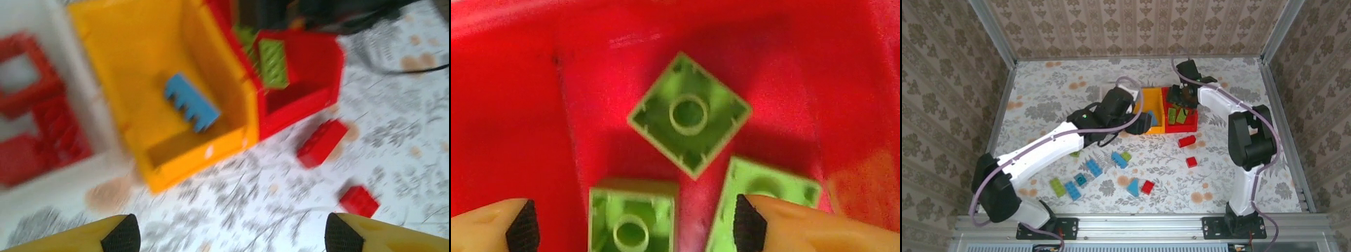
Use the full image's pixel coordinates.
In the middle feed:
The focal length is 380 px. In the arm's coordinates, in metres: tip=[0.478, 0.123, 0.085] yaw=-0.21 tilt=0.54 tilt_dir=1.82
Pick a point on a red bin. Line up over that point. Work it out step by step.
Red bin: pixel (474, 89)
Going straight down, the gripper lands at: (674, 162)
Error right in the image ≈ -0.049 m
Error up in the image ≈ 0.032 m
Image right, in the arm's axes = (cos(yaw), sin(yaw)) = (cos(-0.21), sin(-0.21)) = (0.978, -0.208)
Image up, in the arm's axes = (-sin(yaw), cos(yaw)) = (0.208, 0.978)
Move = error right × image right + error up × image up = -0.049 × (0.978, -0.208) + 0.032 × (0.208, 0.978) = (-0.041, 0.041) m
Goal = tip + move = (0.478, 0.123) + (-0.041, 0.041) = (0.437, 0.164) m
Distance to move = √((-0.041)² + 0.041²) = 0.058 m
Already lined up (within 0.02 m)? 0.058 ≥ 0.02, so no
